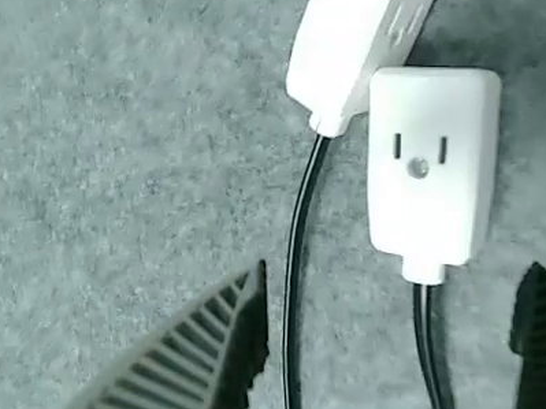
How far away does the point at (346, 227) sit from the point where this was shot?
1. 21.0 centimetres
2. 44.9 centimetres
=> 1
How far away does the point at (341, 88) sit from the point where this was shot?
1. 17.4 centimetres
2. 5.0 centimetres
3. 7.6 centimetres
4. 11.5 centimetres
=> 1
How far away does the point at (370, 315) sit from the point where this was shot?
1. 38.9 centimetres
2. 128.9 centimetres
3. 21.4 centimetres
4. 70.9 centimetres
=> 3
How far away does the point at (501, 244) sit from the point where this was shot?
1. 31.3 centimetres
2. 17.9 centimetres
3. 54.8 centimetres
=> 2
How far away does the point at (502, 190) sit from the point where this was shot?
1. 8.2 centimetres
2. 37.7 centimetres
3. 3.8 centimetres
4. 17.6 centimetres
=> 4
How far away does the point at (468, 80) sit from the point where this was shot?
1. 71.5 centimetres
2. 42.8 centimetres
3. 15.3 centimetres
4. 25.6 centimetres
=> 3
